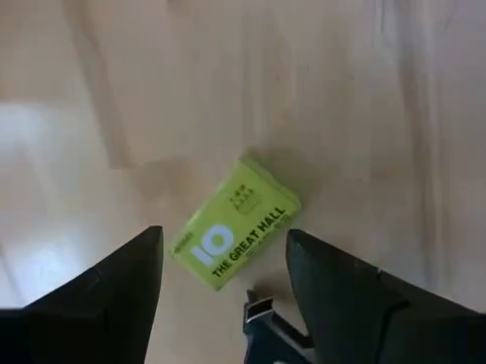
side-to-side offset of the small lime-green box @ (238, 222) from fingertips
right by 9 millimetres
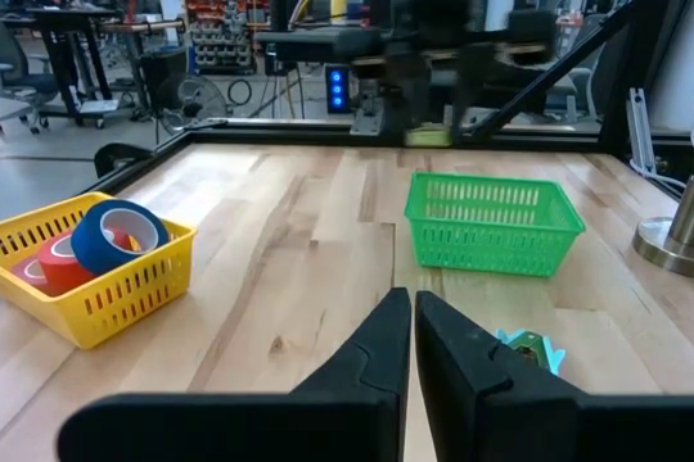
side-to-side offset of the yellow bin @ (100, 302) from fingertips
(A) right by 198 millimetres
(B) left by 198 millimetres
(B) left by 198 millimetres
